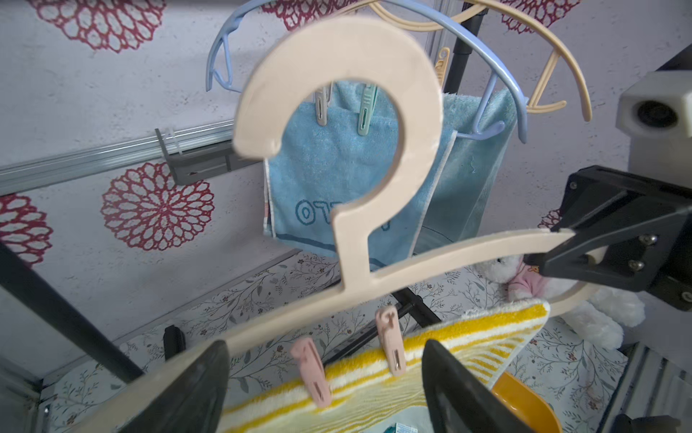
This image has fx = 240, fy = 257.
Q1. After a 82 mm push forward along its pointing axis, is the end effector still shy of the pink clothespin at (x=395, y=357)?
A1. no

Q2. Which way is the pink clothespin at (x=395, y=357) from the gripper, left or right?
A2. right

